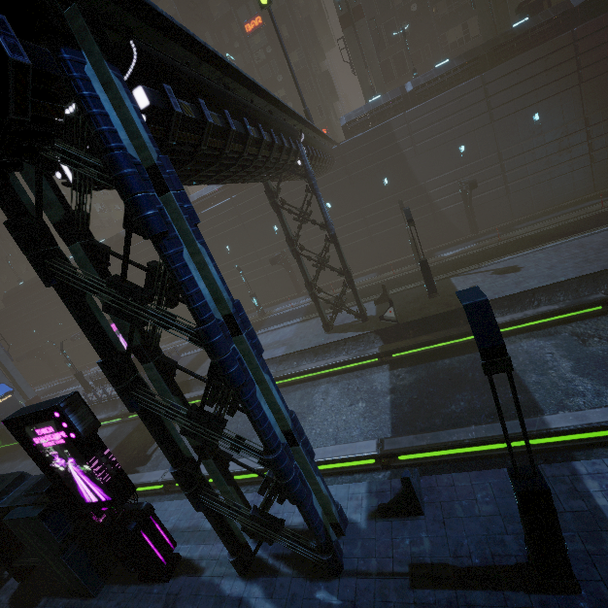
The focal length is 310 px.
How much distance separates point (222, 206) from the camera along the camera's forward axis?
32.8 meters

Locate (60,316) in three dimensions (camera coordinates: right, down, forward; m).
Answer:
(-34.66, 1.70, 44.57)

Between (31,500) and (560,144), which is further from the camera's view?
(560,144)

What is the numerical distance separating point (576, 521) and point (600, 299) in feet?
35.5

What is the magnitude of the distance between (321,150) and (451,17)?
23721 mm

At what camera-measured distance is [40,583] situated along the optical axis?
1078cm

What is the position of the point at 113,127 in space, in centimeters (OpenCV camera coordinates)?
(-294, -272, 479)

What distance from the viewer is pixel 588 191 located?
83.1 ft

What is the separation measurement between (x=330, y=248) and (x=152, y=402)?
27.1m

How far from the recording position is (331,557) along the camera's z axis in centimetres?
708

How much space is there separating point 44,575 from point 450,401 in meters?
16.0

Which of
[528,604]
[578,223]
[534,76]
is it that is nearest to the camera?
[528,604]

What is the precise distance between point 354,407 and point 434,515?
678 cm

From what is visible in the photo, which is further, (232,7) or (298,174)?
(232,7)

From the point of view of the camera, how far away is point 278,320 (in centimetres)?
2766

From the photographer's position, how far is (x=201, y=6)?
3487 cm

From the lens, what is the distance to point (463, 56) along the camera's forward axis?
24.5 meters

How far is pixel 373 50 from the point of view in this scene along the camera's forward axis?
28.4m

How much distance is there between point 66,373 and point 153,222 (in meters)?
53.4

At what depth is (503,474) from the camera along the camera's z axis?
309 inches

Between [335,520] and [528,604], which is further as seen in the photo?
[335,520]

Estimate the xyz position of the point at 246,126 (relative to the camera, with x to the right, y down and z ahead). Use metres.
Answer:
(-1.84, -5.68, 9.90)

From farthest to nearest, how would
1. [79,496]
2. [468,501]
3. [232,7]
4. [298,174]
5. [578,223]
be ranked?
[232,7], [578,223], [298,174], [79,496], [468,501]
